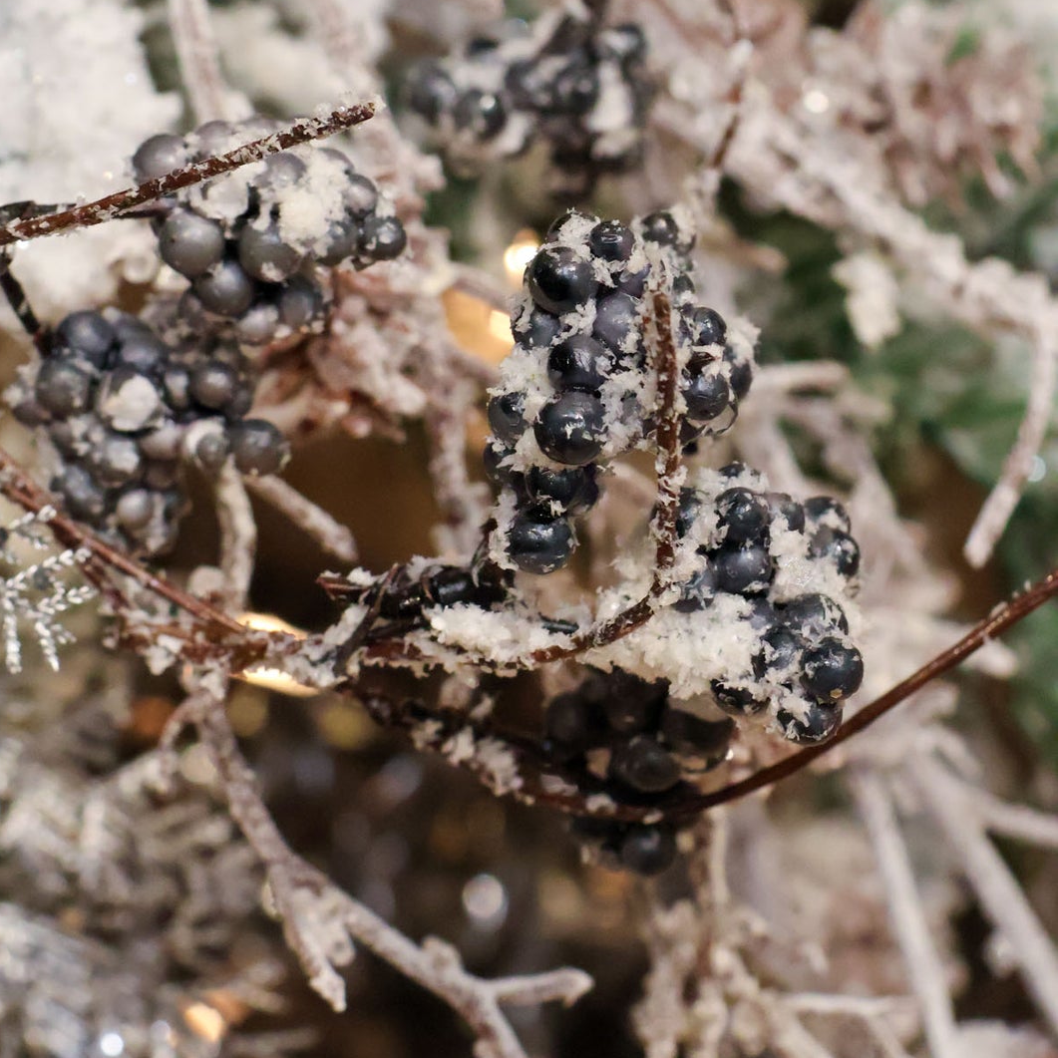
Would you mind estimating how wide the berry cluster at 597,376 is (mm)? 30 millimeters
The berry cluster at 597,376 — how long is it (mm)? 50 millimeters
